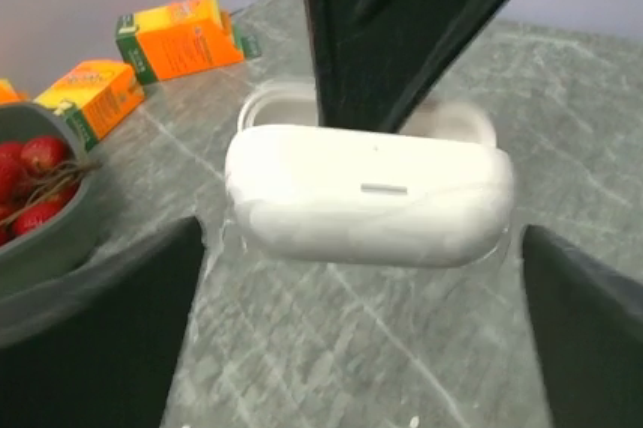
Q: Quick sanity check: is the case at x=371, y=194 closer than 4 centimetres to the end effector tips? Yes or no?
A: yes
